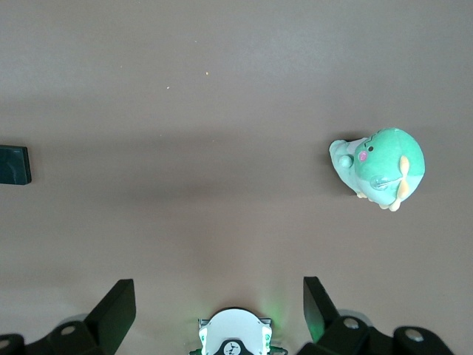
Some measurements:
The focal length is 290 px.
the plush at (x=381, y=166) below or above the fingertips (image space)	above
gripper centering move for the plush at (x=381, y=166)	right: 23 cm, up: 5 cm
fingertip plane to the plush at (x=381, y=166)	28 cm
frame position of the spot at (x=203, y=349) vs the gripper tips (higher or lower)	lower
